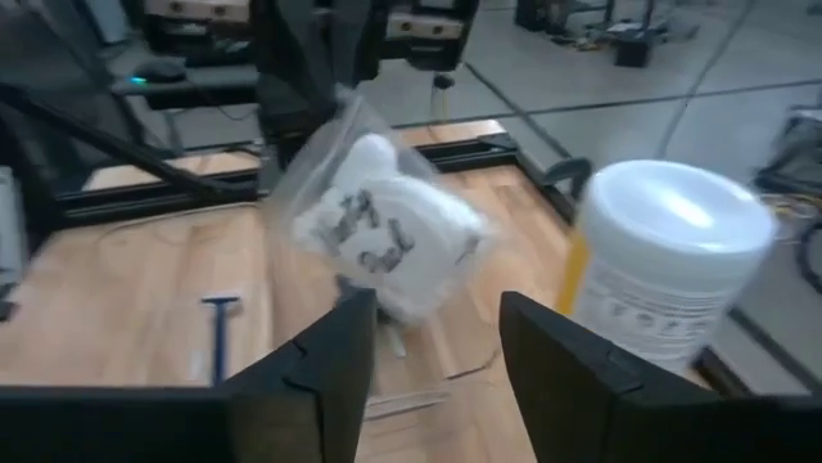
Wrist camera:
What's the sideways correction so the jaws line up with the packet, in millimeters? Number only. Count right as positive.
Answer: -19
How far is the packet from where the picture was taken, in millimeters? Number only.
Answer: 160
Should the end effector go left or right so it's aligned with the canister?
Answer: right
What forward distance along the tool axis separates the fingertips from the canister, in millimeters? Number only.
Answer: 117
